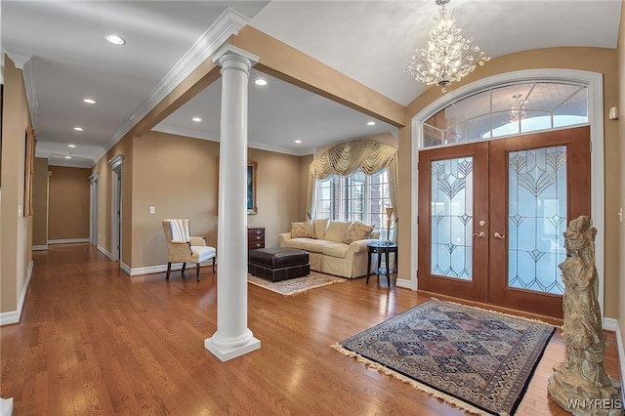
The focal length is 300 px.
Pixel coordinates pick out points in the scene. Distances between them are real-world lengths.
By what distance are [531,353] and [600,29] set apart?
3.10 m

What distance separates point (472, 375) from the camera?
2139 mm

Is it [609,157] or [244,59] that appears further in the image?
[609,157]

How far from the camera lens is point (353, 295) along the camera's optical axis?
4168mm

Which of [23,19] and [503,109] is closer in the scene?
[23,19]

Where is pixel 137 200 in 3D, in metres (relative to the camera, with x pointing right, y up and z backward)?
(-3.08, 0.13, -5.26)

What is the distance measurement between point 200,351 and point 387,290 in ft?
9.19

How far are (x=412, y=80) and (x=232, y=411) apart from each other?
415cm

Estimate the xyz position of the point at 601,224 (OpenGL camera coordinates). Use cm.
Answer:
(294, -16, -305)

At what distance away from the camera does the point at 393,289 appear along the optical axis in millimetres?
4477

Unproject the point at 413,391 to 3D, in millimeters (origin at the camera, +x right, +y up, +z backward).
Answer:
(664, -1203, -1969)

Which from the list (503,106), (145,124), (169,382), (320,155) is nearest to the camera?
(169,382)

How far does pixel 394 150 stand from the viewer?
5.80 metres

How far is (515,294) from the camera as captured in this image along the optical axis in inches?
140

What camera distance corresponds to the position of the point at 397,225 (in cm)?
480

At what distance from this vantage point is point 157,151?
5.52 meters

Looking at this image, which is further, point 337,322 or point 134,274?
point 134,274

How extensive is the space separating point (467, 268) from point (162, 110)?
4.48m

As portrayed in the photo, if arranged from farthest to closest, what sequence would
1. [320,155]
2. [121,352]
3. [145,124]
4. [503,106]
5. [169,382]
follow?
[320,155], [145,124], [503,106], [121,352], [169,382]

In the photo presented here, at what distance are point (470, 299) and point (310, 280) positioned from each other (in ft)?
7.73

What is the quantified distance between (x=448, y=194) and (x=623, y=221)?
1.95 meters

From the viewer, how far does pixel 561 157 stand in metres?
3.31

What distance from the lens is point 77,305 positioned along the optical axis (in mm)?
3639
